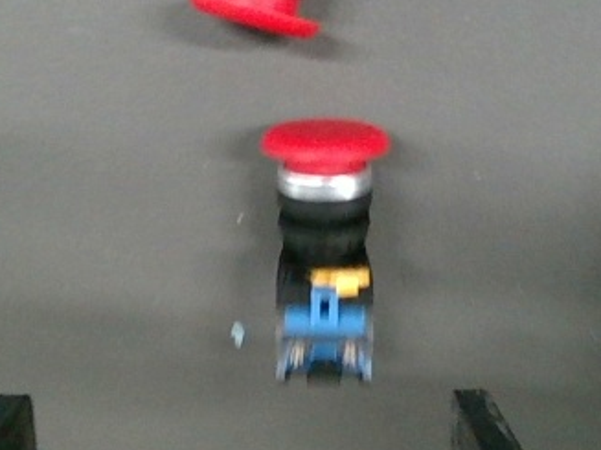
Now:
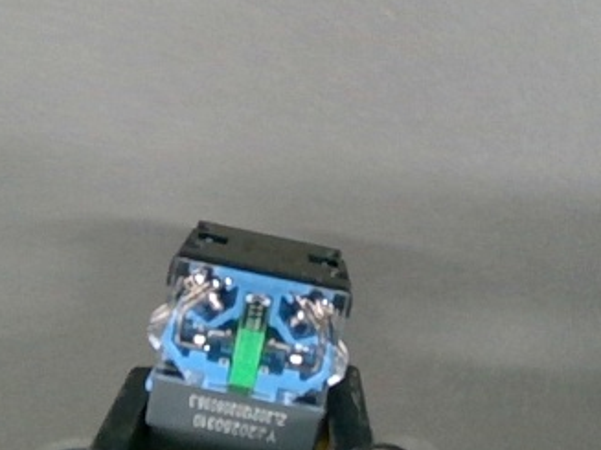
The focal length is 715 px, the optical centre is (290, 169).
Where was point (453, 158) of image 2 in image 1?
out of view
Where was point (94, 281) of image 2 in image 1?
out of view
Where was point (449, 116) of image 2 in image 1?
out of view
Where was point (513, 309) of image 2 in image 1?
out of view
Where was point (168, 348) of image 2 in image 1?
moved
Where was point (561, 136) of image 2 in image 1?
out of view
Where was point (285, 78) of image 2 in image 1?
out of view
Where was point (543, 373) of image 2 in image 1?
out of view
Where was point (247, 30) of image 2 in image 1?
out of view
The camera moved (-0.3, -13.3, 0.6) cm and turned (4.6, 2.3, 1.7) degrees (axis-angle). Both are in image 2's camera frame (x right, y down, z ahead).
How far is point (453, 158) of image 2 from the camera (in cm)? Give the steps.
Same point in image 1: out of view, so can't triangulate
Estimated depth ~ 20.1 cm
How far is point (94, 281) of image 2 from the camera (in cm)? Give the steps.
Same point in image 1: out of view, so can't triangulate
Estimated depth ~ 20.6 cm
